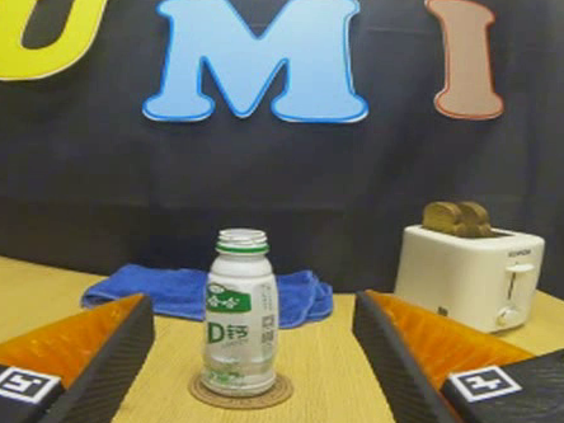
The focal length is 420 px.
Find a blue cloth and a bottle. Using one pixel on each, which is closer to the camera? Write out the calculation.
Blue cloth: pixel (175, 287), depth ≈ 58.8 cm
Bottle: pixel (243, 294), depth ≈ 30.5 cm
Compare the depths: 30.5 < 58.8
Answer: bottle
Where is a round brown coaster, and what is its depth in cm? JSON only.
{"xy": [282, 389], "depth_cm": 32.3}
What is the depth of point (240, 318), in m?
0.30
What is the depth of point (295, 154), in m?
0.62
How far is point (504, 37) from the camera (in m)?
0.58
